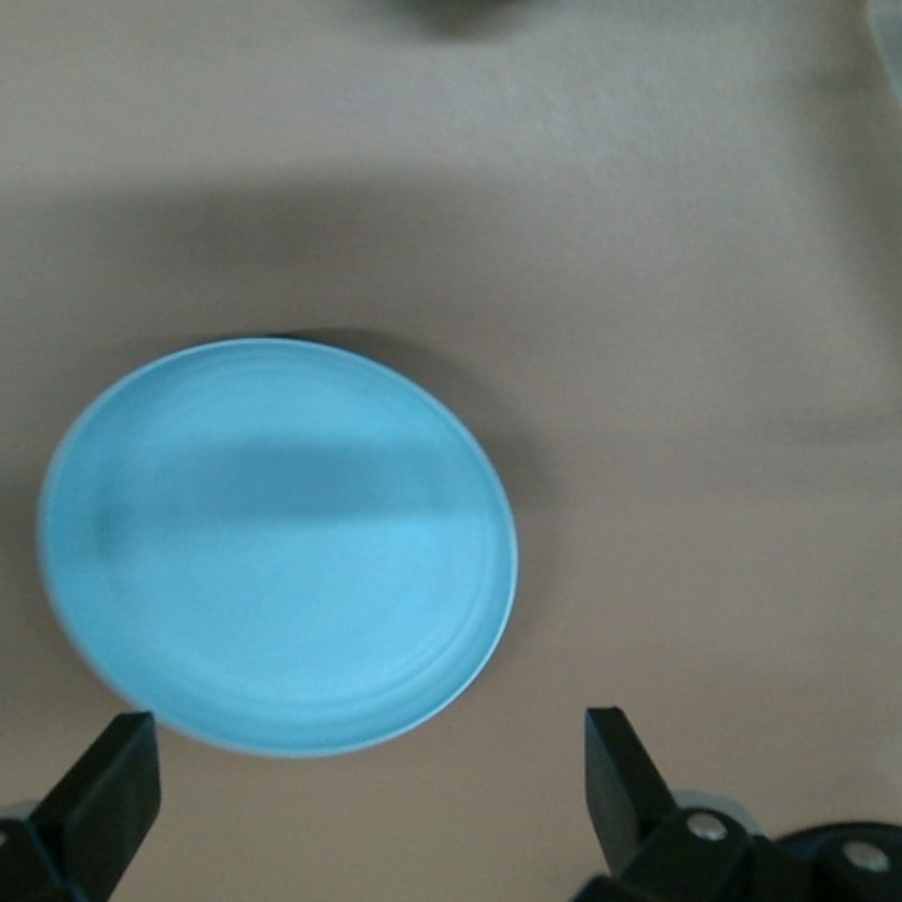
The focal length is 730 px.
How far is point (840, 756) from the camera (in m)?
0.377
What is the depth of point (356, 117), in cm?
27.1
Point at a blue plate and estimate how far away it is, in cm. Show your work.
Position in the image: (277, 540)
Opposite edges: (40, 546), (515, 546)
Size in pixels = 515 - 40 = 475 px
Physical size ≈ 21.2 cm
Depth = focal length · physical size / size in pixels = 730 · 21.2 / 475 = 32.6 cm
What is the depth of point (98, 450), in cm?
31.4
